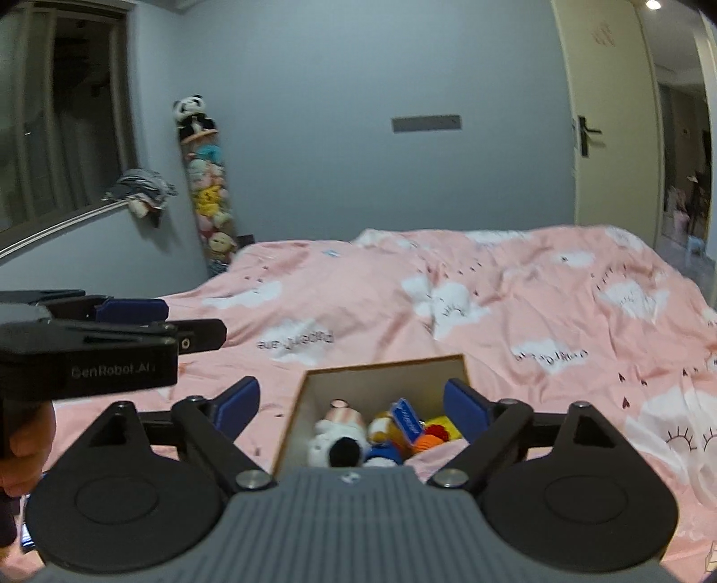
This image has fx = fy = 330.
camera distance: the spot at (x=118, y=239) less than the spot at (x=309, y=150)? yes
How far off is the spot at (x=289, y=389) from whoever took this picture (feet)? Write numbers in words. two feet
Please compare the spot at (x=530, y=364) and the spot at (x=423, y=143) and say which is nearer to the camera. the spot at (x=530, y=364)
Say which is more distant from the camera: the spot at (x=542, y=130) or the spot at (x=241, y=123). the spot at (x=241, y=123)
